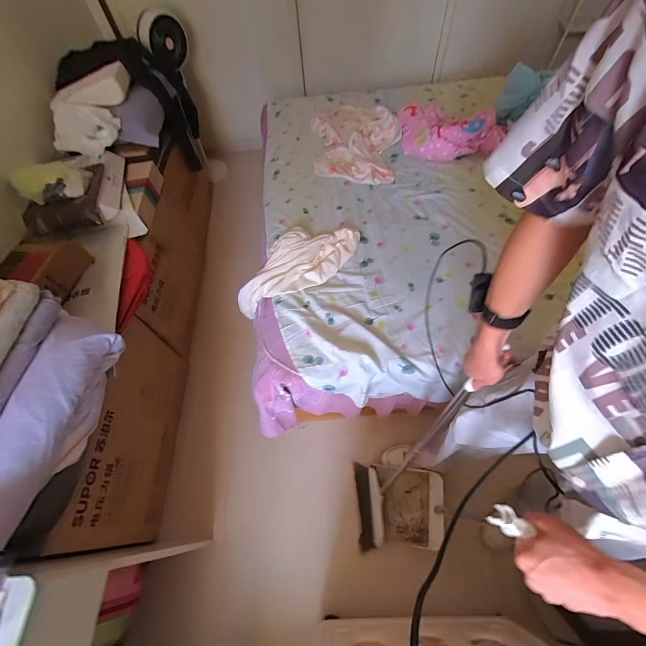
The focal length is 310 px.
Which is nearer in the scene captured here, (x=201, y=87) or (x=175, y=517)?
(x=175, y=517)

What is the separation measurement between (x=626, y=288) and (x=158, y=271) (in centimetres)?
138.2

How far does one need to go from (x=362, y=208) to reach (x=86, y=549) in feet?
4.61

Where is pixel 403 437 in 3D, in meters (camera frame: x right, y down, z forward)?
(0.350, 0.494, 1.338)

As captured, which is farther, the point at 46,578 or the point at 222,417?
the point at 222,417

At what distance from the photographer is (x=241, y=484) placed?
4.656 feet

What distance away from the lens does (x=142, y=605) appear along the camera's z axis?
3.300 feet

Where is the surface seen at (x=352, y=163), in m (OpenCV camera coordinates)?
(0.131, -0.712, 1.381)

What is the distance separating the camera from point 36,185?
107.3cm

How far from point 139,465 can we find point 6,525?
17.53 inches

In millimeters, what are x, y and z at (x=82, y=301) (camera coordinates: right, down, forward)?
(-807, -72, 1034)

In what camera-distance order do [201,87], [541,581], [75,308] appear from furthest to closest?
1. [201,87]
2. [75,308]
3. [541,581]

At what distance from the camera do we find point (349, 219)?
1229 millimetres

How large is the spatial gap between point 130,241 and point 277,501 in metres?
1.27

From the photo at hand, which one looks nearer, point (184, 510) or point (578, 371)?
point (578, 371)

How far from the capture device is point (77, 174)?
1.14 meters

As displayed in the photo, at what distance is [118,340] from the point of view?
86.3 cm

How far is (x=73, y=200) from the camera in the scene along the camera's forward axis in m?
1.11

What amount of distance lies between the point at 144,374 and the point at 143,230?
55.9 centimetres

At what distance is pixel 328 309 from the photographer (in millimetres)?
1005

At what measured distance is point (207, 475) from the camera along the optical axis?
136.3 cm

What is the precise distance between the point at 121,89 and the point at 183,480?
5.257ft

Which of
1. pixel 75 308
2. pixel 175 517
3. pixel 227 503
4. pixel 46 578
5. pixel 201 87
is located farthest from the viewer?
pixel 201 87
